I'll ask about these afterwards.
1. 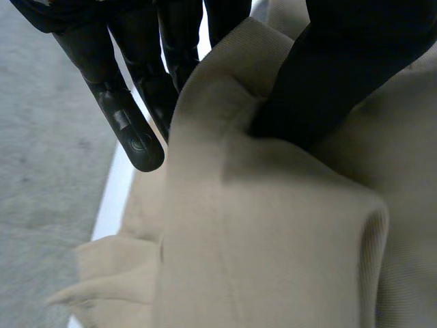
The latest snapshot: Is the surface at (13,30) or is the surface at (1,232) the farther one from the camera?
The surface at (13,30)
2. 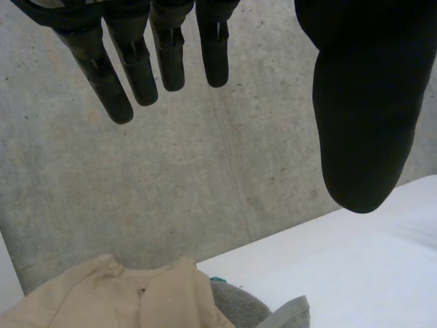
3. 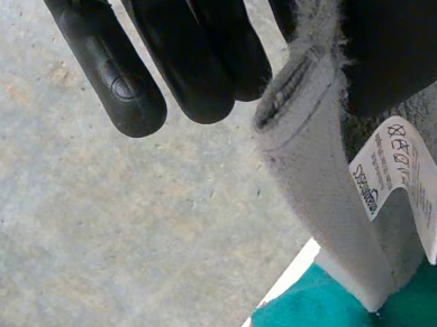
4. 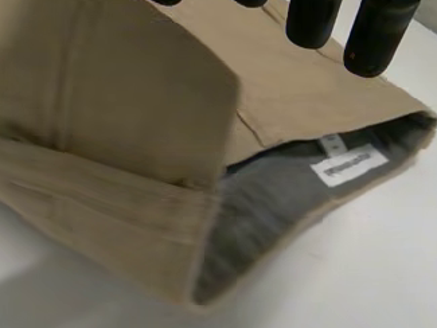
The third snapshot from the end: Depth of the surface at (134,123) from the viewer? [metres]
0.667 m
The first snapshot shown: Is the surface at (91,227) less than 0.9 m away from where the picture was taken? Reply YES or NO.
YES
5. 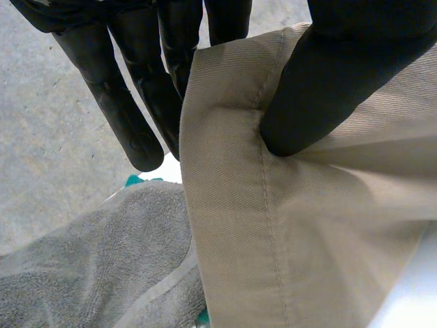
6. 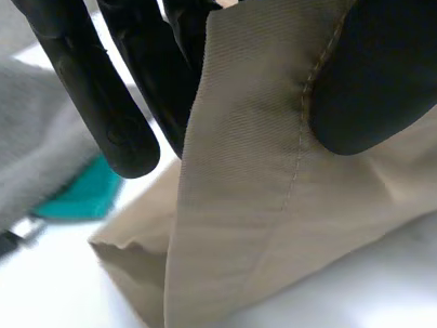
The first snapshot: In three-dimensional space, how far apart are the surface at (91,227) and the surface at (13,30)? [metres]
0.461 m
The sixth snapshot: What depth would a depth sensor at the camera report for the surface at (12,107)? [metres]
0.389 m
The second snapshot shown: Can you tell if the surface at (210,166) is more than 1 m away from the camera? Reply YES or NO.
NO
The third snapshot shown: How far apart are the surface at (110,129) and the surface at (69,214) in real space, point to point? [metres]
0.127 m
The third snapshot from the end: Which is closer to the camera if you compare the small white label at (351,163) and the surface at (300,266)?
The surface at (300,266)
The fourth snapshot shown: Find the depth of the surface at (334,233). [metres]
0.279 m
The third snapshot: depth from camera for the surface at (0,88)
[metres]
0.595 m
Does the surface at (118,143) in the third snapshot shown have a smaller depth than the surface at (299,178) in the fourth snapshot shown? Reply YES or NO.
NO
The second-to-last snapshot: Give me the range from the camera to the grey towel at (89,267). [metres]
0.296 m
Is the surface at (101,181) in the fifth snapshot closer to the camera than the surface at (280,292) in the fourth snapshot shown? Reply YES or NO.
NO
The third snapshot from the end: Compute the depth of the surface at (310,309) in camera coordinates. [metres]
0.236 m
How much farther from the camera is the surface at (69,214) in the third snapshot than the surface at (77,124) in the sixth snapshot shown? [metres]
0.251 m
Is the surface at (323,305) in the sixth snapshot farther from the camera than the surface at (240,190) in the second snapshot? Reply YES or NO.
NO
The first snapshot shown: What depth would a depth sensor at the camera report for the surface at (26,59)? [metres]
0.583 m
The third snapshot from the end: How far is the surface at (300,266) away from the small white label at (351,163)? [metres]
0.103 m
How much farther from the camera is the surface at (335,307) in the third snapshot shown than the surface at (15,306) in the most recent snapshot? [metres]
0.056 m
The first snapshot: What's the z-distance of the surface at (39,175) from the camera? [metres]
0.543 m
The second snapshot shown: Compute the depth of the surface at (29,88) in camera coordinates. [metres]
0.614 m
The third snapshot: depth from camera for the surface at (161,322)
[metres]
0.640 m
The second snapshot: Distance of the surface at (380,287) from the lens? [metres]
0.416 m
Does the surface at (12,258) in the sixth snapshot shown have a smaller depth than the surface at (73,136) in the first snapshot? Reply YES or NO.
YES
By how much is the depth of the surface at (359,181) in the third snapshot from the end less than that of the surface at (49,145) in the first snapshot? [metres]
0.245 m
